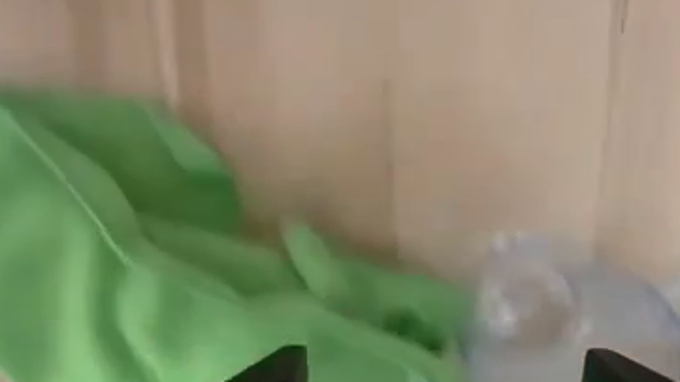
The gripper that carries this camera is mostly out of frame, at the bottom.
[request] Would you need to slide right to line up with the green cloth @ (155, 286)? Return a boolean.
[reply] False
[request] Tool tip moves 5.7 cm along its heading. Still short of the green cloth @ (155, 286) afterwards? Return a boolean.
[reply] True
